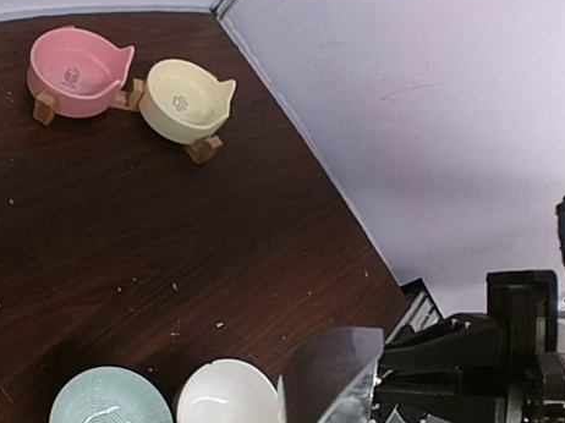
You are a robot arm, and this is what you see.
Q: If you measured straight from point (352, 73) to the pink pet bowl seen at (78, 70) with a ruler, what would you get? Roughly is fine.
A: Looks like 47 cm.
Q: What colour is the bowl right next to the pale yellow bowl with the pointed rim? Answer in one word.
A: Pink
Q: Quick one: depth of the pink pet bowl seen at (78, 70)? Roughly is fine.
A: The pink pet bowl seen at (78, 70) sits about 47 cm away.
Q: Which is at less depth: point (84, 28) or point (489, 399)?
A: Point (489, 399) is closer.
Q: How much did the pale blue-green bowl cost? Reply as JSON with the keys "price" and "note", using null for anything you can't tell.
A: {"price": null, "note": "The photo can't show what the bowl cost."}
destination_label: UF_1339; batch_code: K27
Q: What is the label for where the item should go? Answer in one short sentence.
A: The destination label is UF_1339.
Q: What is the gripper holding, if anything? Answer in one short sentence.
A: The gripper is holding a shiny, curved metal object that looks like a scoop.
